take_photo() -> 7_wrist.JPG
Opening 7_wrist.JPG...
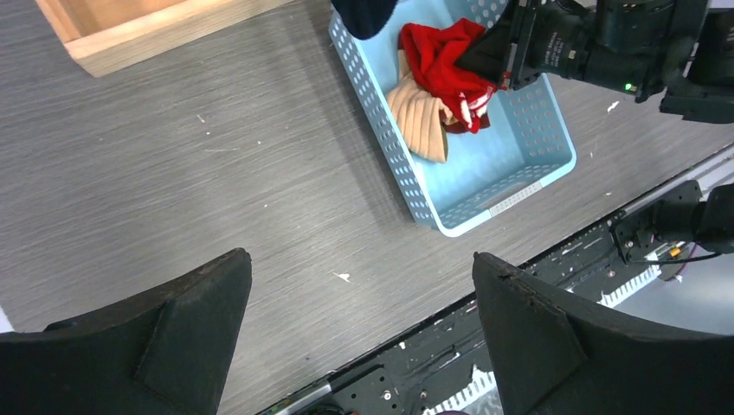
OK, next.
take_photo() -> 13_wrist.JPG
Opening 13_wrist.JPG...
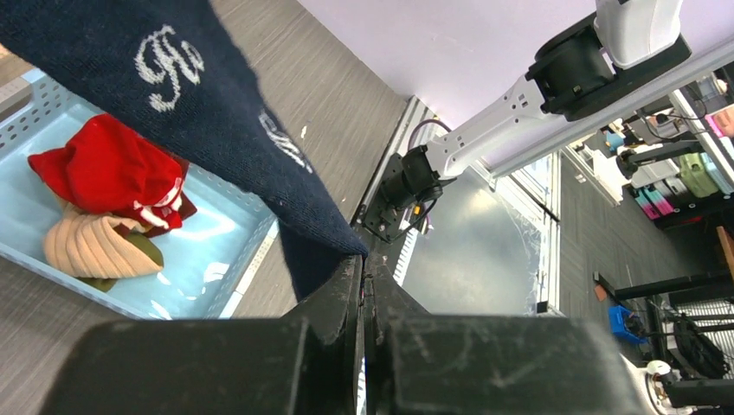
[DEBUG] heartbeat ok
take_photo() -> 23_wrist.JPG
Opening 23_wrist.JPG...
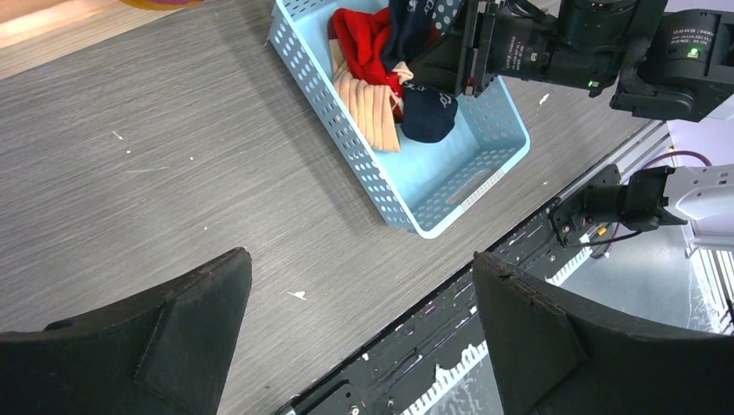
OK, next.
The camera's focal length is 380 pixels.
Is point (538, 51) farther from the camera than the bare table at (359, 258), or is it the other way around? The bare table at (359, 258)
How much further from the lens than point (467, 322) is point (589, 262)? 124 millimetres
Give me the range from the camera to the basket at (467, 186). 473 millimetres
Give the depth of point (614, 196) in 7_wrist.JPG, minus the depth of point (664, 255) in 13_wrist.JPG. -3563 millimetres
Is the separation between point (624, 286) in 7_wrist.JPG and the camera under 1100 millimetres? Yep
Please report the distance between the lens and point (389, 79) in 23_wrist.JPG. 409 millimetres
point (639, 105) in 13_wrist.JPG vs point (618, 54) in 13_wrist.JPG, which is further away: Point (639, 105) in 13_wrist.JPG
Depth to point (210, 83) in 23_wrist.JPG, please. 391 millimetres
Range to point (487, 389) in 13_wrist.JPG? 31 millimetres
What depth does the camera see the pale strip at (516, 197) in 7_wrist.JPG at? 432 millimetres
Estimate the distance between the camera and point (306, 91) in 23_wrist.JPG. 420 millimetres
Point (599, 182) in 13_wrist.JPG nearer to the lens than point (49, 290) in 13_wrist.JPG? Nope
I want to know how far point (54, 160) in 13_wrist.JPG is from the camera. 366 millimetres
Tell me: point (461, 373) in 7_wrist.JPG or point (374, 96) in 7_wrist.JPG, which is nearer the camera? Point (374, 96) in 7_wrist.JPG
